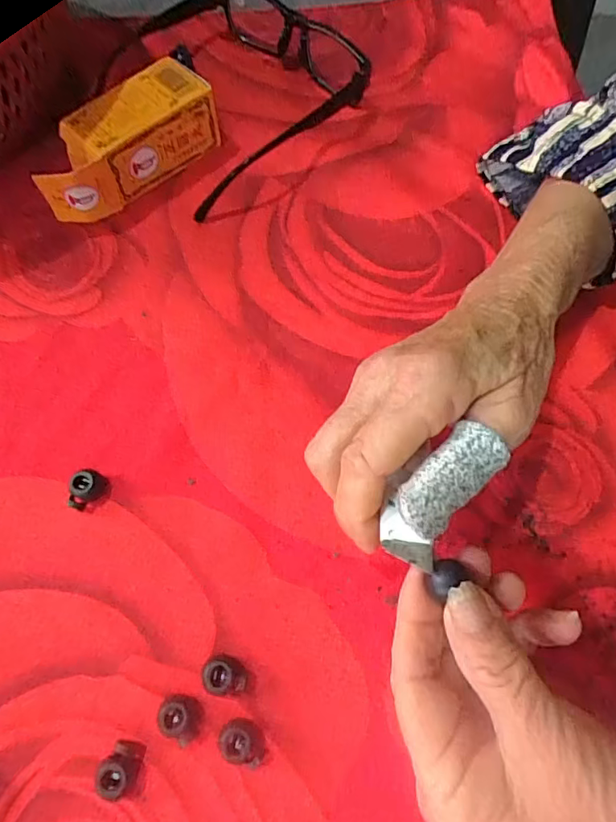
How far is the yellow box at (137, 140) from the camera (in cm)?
29.6
